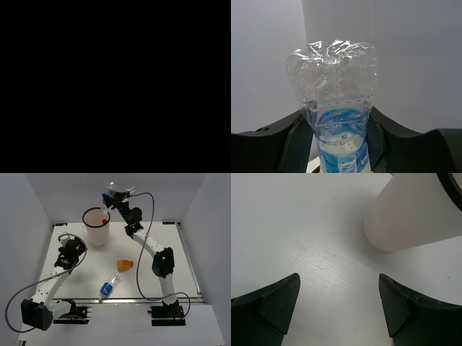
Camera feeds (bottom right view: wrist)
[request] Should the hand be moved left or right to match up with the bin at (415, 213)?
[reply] Right
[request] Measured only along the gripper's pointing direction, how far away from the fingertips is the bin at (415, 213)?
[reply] 12.6 centimetres
